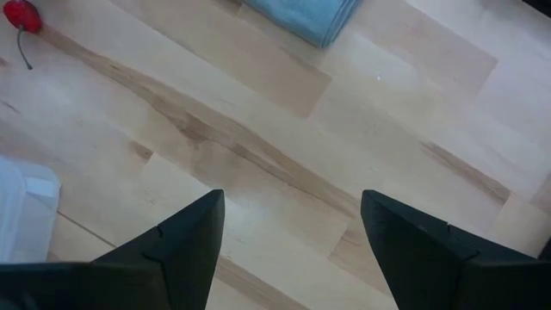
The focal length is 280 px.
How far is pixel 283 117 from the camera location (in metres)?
0.24

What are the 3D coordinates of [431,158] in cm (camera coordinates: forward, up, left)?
(23.8, -0.3, -13.4)

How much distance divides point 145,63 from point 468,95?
27.5 cm

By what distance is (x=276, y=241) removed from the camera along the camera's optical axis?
0.782 feet

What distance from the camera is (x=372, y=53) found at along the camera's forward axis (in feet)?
0.78

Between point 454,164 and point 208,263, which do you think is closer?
point 208,263

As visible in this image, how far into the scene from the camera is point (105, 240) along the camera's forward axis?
238mm

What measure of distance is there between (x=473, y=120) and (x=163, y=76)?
0.27 m

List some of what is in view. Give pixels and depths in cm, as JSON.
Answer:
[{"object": "folded blue-grey cloth", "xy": [301, 16], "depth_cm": 22.0}]

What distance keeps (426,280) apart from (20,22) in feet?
1.03

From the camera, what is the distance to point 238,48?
23.6 centimetres

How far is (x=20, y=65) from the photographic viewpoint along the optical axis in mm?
235

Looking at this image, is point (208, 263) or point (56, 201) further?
point (56, 201)

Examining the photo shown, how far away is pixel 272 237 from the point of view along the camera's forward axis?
0.24 m

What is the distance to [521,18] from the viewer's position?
0.776 feet

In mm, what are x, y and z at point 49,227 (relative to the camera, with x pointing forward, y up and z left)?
(237, -63, 192)

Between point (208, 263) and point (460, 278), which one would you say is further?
point (208, 263)

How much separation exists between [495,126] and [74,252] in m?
0.38
